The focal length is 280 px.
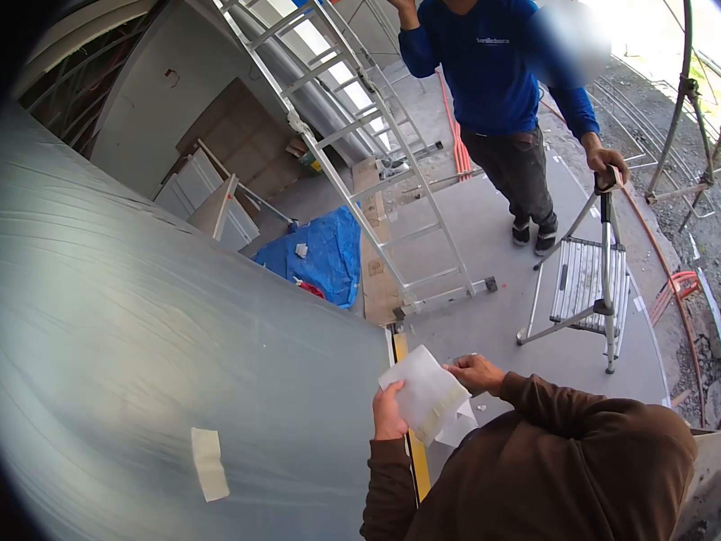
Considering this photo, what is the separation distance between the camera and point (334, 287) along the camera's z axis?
1967 mm

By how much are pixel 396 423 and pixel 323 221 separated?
7.020 ft

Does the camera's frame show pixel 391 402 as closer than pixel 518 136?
Yes

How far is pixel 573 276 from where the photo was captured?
2.506 feet

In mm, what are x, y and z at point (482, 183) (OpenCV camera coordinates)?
(791, -585, 1636)

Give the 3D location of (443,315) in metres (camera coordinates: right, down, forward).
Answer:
(0.458, 0.252, 1.478)

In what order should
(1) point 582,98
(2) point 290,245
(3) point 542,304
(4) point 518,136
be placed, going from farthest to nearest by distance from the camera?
(2) point 290,245, (3) point 542,304, (4) point 518,136, (1) point 582,98

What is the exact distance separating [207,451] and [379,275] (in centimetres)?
147.8

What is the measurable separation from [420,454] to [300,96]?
254.5cm

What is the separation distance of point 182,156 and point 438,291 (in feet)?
10.74

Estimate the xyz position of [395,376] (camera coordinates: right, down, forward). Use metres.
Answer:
(0.069, 0.221, 0.543)

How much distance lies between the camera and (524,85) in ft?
1.99

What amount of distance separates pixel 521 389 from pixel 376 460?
0.29m

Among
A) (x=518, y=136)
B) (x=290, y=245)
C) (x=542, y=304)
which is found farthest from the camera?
(x=290, y=245)

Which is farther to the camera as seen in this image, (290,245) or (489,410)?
(290,245)

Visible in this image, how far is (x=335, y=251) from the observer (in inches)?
84.62

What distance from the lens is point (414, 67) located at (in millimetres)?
689

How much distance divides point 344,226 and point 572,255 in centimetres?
172.4

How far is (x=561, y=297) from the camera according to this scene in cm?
77.3

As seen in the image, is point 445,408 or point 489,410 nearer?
point 445,408

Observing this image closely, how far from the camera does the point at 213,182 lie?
8.098 feet

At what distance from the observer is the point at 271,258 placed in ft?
8.40

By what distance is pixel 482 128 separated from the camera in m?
0.81
